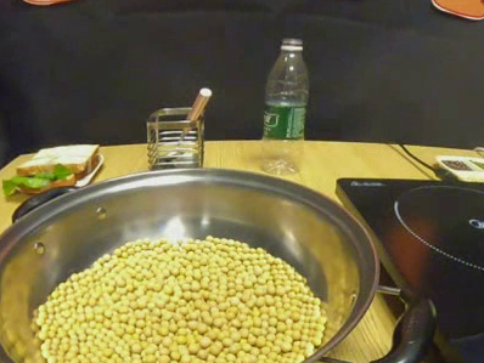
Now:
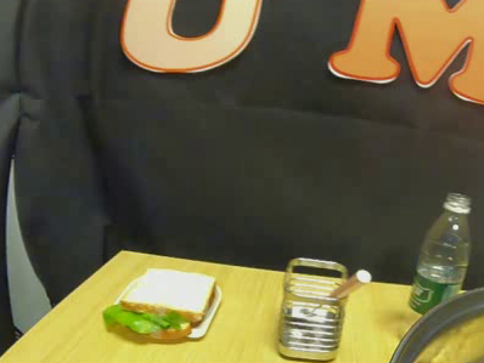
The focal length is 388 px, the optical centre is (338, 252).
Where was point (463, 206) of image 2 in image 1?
[296, 46]
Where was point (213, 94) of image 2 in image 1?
[93, 13]
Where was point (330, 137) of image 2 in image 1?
[193, 31]
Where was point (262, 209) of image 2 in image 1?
[139, 101]
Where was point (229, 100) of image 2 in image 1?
[107, 14]
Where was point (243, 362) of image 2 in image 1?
hidden
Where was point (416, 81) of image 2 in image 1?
out of view
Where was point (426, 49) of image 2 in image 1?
out of view
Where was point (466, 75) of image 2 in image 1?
out of view
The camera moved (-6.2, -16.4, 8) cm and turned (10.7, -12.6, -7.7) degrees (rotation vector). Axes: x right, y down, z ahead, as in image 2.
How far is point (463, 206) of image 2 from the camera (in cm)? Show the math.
In image 1: (296, 46)
Lens distortion: too large to triangulate
Depth ≈ 44.0 cm
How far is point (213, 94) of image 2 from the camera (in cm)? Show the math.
In image 1: (93, 13)
Lens distortion: too large to triangulate
Depth ≈ 61.1 cm
